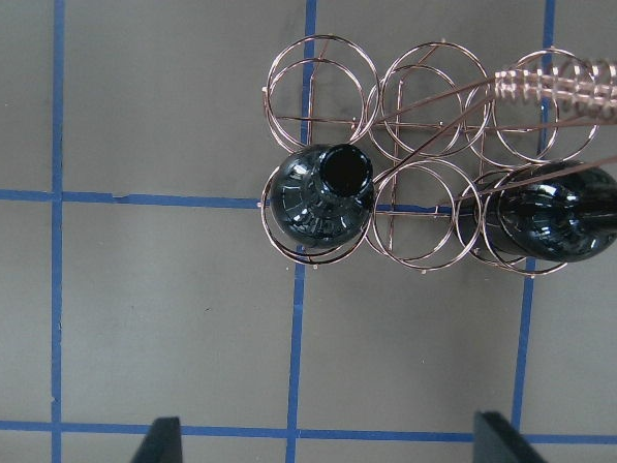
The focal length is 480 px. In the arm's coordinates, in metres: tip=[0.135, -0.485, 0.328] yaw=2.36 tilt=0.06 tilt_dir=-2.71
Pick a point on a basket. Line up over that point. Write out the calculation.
Basket: pixel (565, 83)
Where the gripper would land: (295, 292)
Error right in the picture ≈ 0.084 m
Error up in the picture ≈ 0.113 m
Picture right, in the arm's axes = (cos(yaw), sin(yaw)) = (cos(2.36), sin(2.36)) = (-0.710, 0.704)
Picture up, in the arm's axes = (-sin(yaw), cos(yaw)) = (-0.704, -0.710)
Move = error right · picture right + error up · picture up = 0.084 · (-0.710, 0.704) + 0.113 · (-0.704, -0.710) = (-0.139, -0.021) m
Target = tip + move = (0.135, -0.485) + (-0.139, -0.021) = (-0.004, -0.506) m
Length of the move = √((-0.139)² + (-0.021)²) = 0.141 m
Lined up before the move (within 0.02 m)? 0.141 ≥ 0.02, so no
